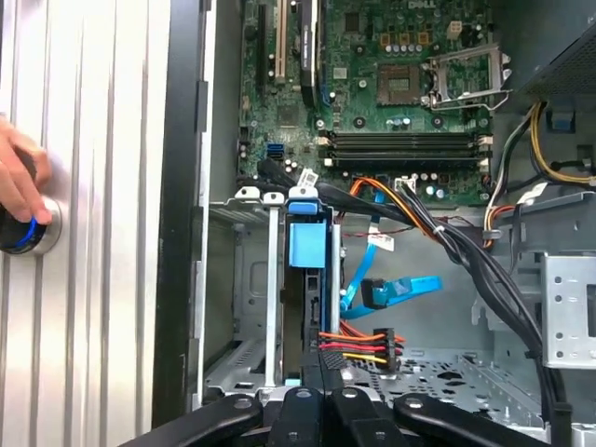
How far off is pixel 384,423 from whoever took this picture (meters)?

0.096 meters

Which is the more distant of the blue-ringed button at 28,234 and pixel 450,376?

The blue-ringed button at 28,234

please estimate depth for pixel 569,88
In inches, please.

12.2 inches

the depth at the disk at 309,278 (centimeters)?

22.6 centimeters

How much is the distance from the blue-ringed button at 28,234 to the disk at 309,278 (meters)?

0.327 meters

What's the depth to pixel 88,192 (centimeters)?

41.0 centimeters

